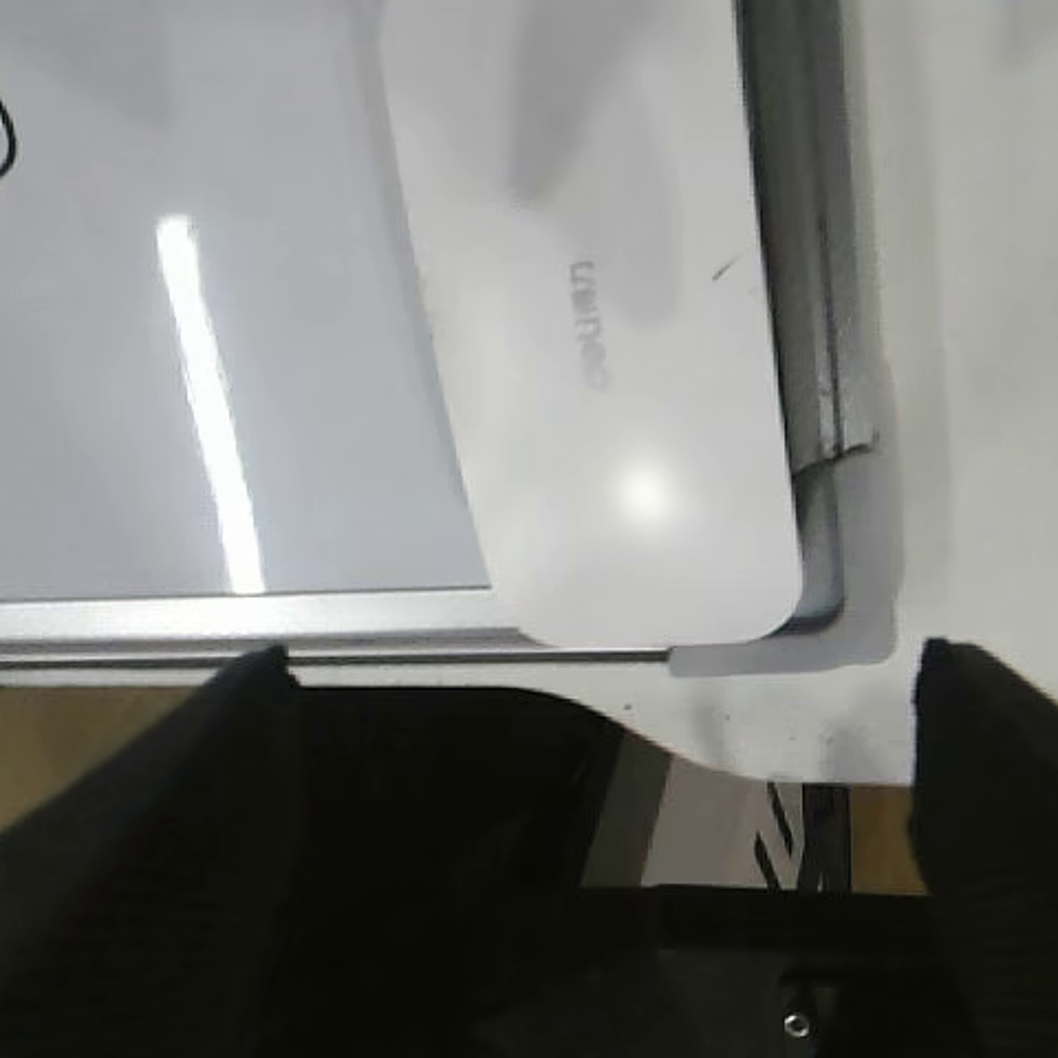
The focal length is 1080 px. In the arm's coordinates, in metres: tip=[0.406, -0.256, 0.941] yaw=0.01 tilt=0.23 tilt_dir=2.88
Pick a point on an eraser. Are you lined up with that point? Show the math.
Eraser: pixel (607, 329)
Spot straight below the gripper: (696, 459)
Offset right in the image ≈ -0.018 m
Offset up in the image ≈ 0.024 m
Image right, in the arm's axes = (cos(yaw), sin(yaw)) = (cos(0.01), sin(0.01)) = (1.000, 0.010)
Image up, in the arm's axes = (-sin(yaw), cos(yaw)) = (-0.010, 1.000)
Move = offset right × image right + offset up × image up = -0.018 × (1.000, 0.010) + 0.024 × (-0.010, 1.000) = (-0.018, 0.024) m
New position = tip + move = (0.406, -0.256) + (-0.018, 0.024) = (0.388, -0.232) m
Distance to move = √((-0.018)² + 0.024²) = 0.030 m
Lined up (within 0.02 m)? 0.030 ≥ 0.02, so no
